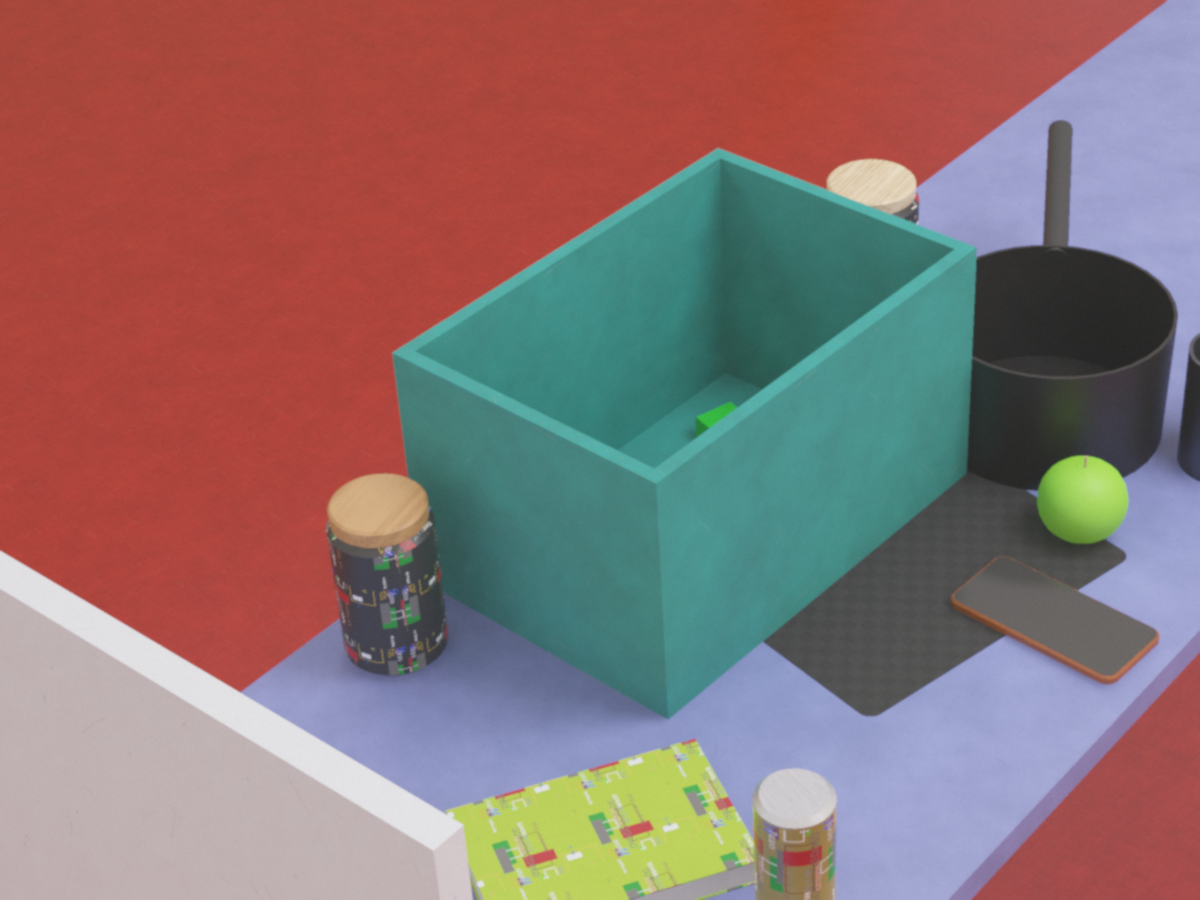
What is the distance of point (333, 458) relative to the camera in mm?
3539

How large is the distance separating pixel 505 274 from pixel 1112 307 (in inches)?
76.79

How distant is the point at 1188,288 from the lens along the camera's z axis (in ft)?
7.23

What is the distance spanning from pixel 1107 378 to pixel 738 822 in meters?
0.50

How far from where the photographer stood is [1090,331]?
2.09 m

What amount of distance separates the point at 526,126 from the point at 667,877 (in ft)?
9.27

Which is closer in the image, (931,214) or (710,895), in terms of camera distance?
(710,895)

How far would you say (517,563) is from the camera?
1.82 meters

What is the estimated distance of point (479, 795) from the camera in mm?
1729

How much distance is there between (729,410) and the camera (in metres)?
2.05

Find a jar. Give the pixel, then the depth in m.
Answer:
(387, 574), 1.771 m

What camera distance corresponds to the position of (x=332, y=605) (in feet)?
10.73

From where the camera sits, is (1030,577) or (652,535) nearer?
(652,535)

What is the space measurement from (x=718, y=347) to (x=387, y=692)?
473 millimetres

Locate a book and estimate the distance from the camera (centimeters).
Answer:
(611, 834), 166.1 centimeters

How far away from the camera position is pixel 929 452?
1936mm

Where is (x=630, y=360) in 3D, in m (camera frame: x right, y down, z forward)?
(0.025, -0.075, 2.012)

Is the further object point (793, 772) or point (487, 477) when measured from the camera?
point (487, 477)

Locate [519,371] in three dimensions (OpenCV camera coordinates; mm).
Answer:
(-63, -62, 1902)
